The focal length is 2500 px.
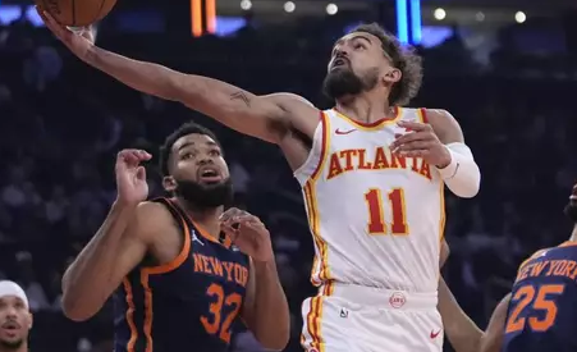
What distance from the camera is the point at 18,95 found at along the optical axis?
29.8 meters

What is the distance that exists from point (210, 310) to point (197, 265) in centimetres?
19

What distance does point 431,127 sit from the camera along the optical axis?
9.79 metres

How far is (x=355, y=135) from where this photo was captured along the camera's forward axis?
31.9ft

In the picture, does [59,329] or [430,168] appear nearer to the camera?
[430,168]

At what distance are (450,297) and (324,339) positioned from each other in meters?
2.45

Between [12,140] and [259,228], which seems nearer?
[259,228]

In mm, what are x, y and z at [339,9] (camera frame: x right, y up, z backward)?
(776, 2523, -37884)

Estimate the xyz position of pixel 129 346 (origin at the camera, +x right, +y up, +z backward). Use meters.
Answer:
(-0.64, -0.68, -10.00)

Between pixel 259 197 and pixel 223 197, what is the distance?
18879 millimetres

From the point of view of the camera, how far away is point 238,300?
34.7 ft

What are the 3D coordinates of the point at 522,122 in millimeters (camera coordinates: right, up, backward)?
(3191, 732, -34006)

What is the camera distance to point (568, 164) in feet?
109

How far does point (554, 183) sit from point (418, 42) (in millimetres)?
4409

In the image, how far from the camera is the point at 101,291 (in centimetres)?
980

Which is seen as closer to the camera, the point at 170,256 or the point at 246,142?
the point at 170,256

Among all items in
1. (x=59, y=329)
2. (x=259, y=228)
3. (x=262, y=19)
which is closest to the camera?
(x=259, y=228)

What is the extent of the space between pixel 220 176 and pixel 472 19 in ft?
95.5

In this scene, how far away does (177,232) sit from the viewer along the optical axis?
10.3m

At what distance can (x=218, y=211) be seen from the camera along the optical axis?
1086 centimetres

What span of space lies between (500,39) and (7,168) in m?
13.8

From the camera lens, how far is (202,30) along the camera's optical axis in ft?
115

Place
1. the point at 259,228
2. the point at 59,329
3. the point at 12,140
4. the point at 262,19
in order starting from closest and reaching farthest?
the point at 259,228 < the point at 59,329 < the point at 12,140 < the point at 262,19
